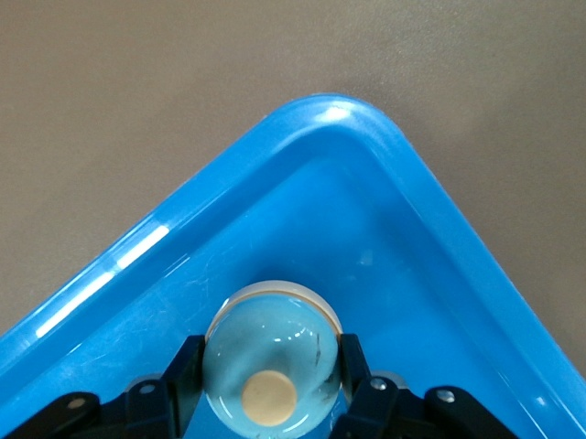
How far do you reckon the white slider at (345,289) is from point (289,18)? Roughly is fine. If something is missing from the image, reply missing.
missing
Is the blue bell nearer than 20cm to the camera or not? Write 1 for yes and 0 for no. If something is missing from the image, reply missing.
1
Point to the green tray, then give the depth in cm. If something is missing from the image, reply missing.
missing
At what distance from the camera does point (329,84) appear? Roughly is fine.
17cm or so.
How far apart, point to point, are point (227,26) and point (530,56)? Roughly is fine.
Roughly 14cm.
